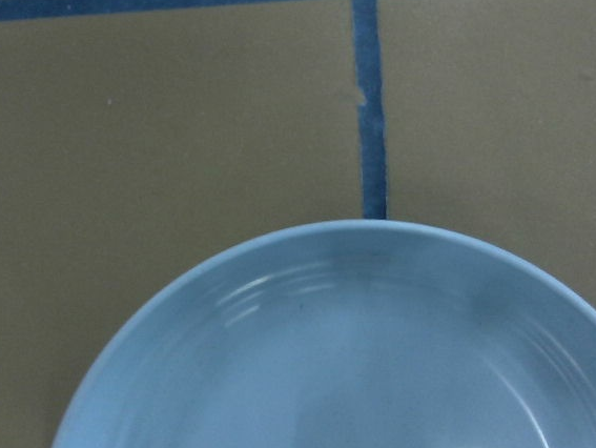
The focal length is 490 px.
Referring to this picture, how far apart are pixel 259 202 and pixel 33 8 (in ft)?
0.381

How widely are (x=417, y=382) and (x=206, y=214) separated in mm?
95

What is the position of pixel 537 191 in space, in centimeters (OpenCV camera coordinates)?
(8.5, -1.1, 17.5)

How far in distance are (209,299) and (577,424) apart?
0.127 meters

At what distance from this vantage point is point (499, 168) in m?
0.176

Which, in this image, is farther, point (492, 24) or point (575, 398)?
point (492, 24)

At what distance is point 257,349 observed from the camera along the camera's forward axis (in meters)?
0.170

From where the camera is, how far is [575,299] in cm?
14.7

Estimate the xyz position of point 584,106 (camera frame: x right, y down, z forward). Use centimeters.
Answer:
(10.3, -4.2, 17.7)

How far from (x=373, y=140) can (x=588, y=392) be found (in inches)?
4.27

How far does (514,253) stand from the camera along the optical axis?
173 mm

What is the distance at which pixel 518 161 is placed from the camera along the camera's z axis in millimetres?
176

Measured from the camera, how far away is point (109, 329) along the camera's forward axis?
176 mm

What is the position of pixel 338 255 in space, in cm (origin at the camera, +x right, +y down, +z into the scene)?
(1.4, 1.0, 16.2)

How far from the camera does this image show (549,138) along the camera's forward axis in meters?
0.176

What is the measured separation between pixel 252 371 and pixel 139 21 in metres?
0.137

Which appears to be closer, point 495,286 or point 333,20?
point 495,286

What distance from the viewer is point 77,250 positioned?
0.178 metres

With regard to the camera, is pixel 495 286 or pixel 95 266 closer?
pixel 495 286

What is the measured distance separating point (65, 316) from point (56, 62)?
9.6 centimetres

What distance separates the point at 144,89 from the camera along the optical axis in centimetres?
18.2
